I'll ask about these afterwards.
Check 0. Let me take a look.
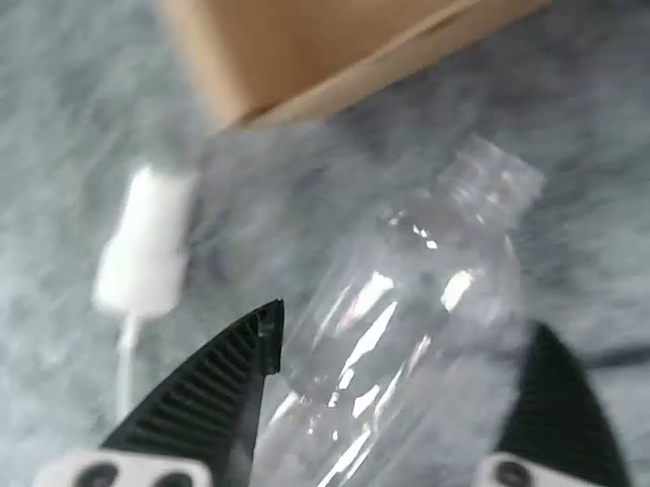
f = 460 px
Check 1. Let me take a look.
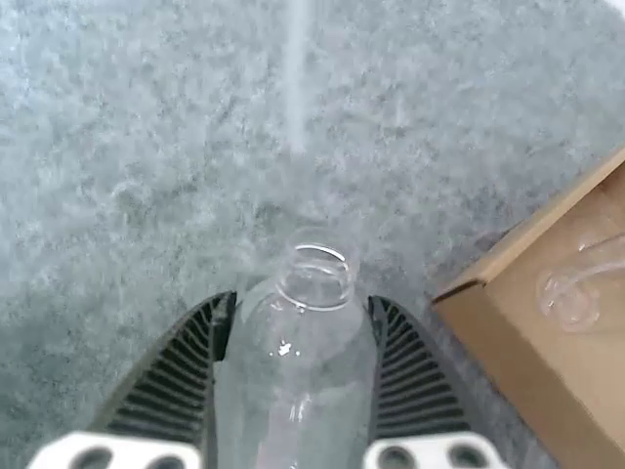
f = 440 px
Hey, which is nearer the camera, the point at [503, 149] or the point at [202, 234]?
point at [202, 234]

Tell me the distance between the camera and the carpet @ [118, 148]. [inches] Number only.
9.1

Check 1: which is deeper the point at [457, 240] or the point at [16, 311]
point at [457, 240]

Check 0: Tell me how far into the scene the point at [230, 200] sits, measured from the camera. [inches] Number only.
5.6

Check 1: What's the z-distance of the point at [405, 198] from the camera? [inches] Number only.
10.0

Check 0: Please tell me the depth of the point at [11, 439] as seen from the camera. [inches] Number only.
7.8

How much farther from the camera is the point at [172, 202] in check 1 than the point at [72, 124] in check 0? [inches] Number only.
3.1

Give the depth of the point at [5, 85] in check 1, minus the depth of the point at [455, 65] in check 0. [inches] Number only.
4.7

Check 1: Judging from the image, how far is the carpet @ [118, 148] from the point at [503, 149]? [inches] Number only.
8.9

